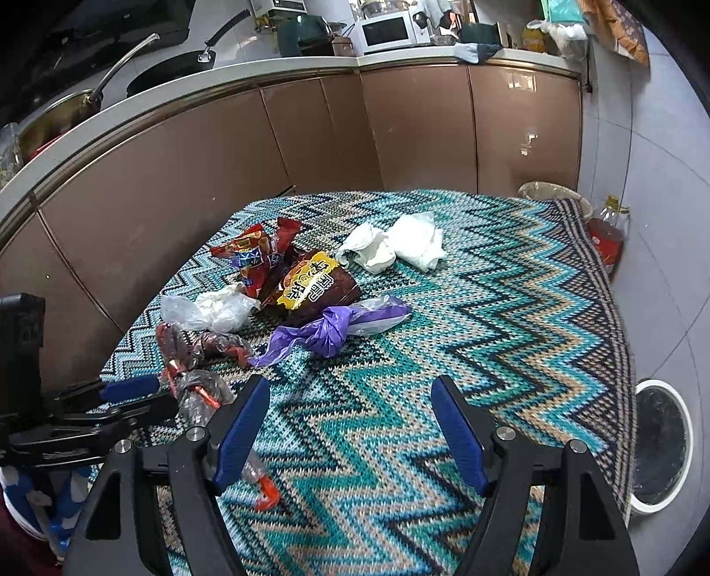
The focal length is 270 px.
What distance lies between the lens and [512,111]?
680 millimetres

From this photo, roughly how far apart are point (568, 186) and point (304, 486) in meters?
1.264

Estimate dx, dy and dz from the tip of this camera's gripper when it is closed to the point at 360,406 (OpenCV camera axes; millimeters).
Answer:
(5, 31, 49)

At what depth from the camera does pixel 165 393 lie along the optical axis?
150mm

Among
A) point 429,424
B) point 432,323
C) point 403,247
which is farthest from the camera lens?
point 403,247

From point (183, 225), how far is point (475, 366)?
542 millimetres

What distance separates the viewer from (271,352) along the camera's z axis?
0.584 feet

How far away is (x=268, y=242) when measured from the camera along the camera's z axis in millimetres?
256

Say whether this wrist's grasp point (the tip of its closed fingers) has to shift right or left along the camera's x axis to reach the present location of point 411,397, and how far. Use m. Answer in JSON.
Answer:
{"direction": "right", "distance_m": 0.040}

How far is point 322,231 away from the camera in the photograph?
35.5 centimetres

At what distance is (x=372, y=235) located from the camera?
27.4cm

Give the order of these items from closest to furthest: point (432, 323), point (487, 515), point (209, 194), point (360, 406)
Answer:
point (487, 515) → point (360, 406) → point (432, 323) → point (209, 194)

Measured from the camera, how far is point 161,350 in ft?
0.639

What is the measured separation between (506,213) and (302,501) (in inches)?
14.71

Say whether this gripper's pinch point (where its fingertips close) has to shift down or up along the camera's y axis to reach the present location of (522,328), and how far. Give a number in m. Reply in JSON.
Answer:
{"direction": "up", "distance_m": 0.021}

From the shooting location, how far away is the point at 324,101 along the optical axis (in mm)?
711

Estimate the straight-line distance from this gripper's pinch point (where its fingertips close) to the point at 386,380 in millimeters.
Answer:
65

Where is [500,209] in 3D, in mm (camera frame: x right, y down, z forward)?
(199, -131, 306)

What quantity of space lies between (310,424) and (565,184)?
4.022 feet

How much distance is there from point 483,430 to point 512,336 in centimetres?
14.0

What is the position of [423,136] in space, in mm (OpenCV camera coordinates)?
(300, -712, 940)

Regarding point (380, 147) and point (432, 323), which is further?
point (380, 147)

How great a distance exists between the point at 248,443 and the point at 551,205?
0.413m

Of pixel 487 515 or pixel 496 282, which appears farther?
pixel 496 282

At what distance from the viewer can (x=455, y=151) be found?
3.043ft

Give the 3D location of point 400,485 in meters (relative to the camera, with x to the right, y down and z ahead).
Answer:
(0.030, 0.105, 0.134)
